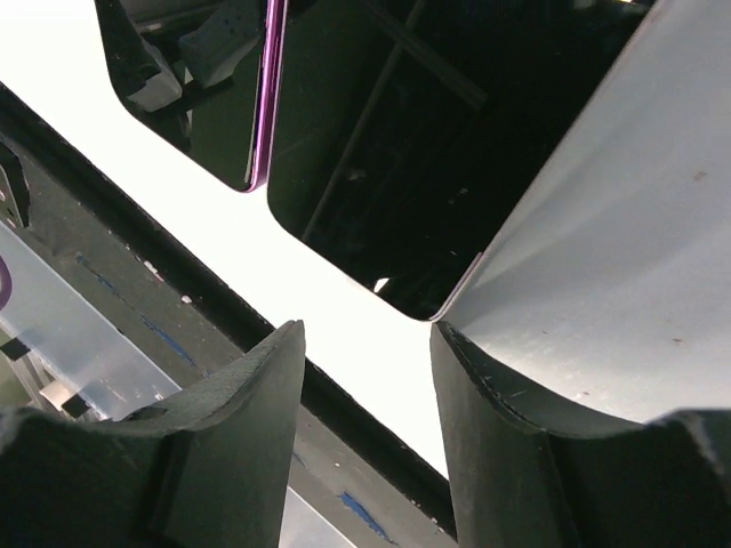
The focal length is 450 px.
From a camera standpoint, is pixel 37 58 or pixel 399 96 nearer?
pixel 399 96

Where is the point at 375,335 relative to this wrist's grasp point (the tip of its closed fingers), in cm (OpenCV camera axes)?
(0.3, 0.5, 2.3)

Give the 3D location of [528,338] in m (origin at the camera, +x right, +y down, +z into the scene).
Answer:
(0.047, 0.018, 0.132)

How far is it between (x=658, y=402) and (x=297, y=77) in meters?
0.130

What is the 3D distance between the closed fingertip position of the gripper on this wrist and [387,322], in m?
0.016

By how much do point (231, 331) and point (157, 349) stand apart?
10.9 cm

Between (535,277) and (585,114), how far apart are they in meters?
0.044

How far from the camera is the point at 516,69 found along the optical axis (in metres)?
0.088

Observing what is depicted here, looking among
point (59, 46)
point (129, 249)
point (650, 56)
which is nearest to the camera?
point (650, 56)

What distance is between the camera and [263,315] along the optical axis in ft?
0.696

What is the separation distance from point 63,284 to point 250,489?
355mm

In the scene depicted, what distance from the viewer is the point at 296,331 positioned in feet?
0.431

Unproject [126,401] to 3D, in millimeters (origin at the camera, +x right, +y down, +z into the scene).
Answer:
(-270, 137, 489)

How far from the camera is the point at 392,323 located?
0.533 ft

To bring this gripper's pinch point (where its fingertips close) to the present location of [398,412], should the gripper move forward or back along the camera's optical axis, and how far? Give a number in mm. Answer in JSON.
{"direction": "forward", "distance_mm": 47}

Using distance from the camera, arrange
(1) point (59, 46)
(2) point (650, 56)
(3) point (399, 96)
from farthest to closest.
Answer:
(1) point (59, 46) → (3) point (399, 96) → (2) point (650, 56)

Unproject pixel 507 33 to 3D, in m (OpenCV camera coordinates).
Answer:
(0.026, -0.047, 0.085)

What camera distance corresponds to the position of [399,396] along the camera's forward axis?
18.9 cm

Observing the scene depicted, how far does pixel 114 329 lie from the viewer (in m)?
0.347

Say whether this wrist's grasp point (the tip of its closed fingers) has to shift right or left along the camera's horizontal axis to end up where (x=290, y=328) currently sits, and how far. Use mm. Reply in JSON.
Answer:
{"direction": "left", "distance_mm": 22}

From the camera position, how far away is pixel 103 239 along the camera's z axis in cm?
25.8

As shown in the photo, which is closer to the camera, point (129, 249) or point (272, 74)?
point (272, 74)

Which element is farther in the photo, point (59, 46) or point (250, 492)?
point (59, 46)

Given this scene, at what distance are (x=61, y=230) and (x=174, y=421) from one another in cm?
28.0

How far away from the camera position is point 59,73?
18.7cm

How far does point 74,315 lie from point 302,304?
31.4 cm

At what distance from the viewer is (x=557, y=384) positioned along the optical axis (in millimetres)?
136
